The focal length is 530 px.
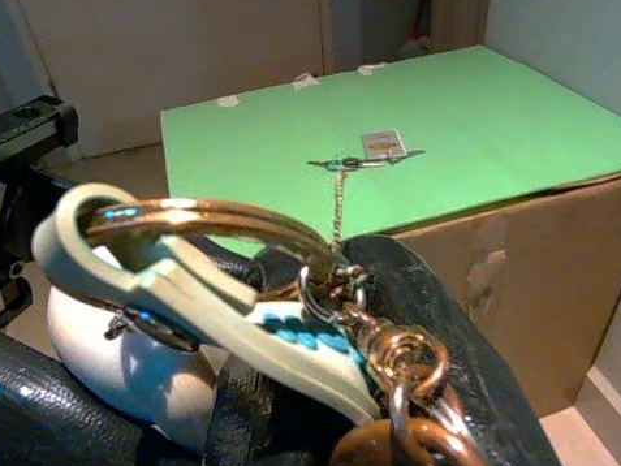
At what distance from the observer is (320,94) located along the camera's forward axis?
89.0cm

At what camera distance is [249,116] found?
0.85 metres

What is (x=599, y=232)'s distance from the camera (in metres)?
0.66

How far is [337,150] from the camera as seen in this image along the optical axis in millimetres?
728

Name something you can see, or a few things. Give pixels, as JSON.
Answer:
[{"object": "key ring", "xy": [208, 223]}]

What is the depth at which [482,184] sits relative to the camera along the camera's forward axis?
640mm

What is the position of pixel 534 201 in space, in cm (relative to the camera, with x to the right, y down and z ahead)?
(25.7, -3.7, 60.7)

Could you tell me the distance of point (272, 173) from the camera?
2.268ft

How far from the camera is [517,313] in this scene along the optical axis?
0.71 metres

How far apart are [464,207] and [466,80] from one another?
14.97 inches

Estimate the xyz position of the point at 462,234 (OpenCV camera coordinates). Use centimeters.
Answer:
(17.2, 0.2, 60.2)

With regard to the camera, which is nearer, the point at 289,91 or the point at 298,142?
the point at 298,142

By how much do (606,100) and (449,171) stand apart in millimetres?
283

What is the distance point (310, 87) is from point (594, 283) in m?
0.54

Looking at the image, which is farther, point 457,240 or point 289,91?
point 289,91

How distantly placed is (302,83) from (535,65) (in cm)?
40.0

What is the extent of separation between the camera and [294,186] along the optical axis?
66.5 centimetres

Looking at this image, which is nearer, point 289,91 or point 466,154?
point 466,154
